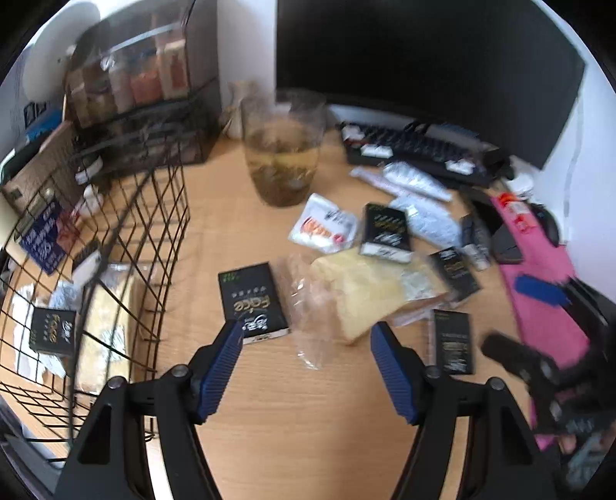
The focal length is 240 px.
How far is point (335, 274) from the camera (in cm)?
20.6
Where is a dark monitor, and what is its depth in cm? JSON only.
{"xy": [347, 59], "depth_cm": 20.1}
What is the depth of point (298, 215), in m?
0.270
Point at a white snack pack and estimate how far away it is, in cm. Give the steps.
Pixel: (323, 228)
Edge pixels: (301, 215), (352, 243)
Size in the image = √((352 - 301)² + (243 - 215)²) = 58 px
Actual size ≈ 6.3 cm
Depth = focal length · actual size / size in the image = 240 · 6.3 / 58 = 26.1 cm
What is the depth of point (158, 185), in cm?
29.5
